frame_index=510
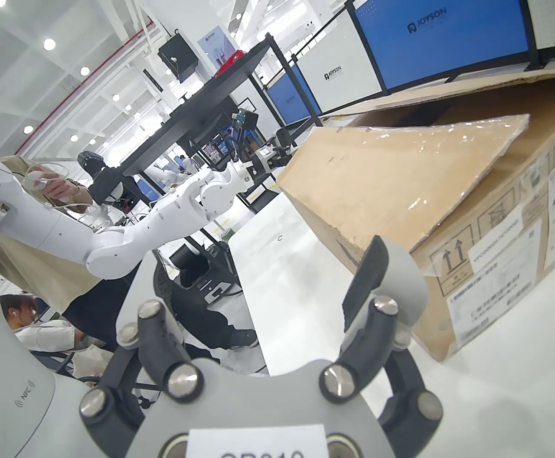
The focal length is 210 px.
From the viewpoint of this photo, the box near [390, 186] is 6 inches away.
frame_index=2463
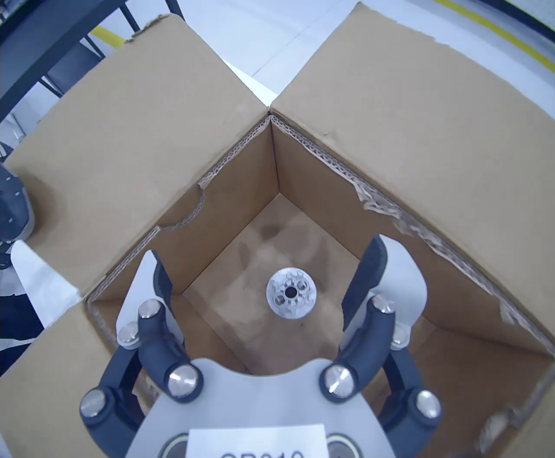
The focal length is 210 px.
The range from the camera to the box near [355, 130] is 6 inches.
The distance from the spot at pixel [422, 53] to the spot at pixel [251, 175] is 7 inches.
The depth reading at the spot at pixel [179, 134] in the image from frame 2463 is 7 inches.
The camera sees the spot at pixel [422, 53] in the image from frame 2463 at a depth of 6 inches.
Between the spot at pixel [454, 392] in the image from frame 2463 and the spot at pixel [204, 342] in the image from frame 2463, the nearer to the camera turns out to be the spot at pixel [454, 392] in the image from frame 2463.
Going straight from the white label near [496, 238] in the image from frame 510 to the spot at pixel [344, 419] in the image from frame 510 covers 7 inches.
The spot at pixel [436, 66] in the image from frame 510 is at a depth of 75 inches.
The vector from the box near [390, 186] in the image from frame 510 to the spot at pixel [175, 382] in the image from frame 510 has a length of 7 inches.
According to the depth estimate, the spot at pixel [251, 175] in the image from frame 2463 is 9 inches from the camera.
